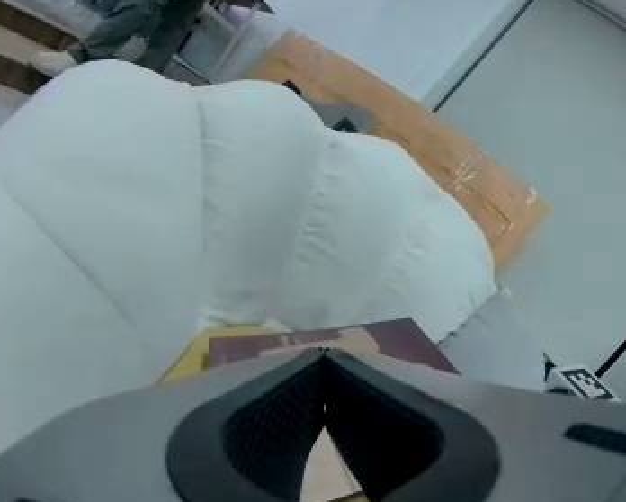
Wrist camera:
| distant one of point [152, 99], point [191, 69] | Point [191, 69] |
| viewer distance to the book at [353, 342] | 27.8 centimeters |
| deeper of point [495, 263] and point [202, 53] | Point [202, 53] |
| point [518, 231] camera range | 102.9 centimeters |
| depth of point [389, 51] | 133.9 centimeters |
| dist point [495, 263] to the book at [353, 342] | 110.7 centimeters |
| point [466, 240] depth from viewpoint | 46.0 centimeters |
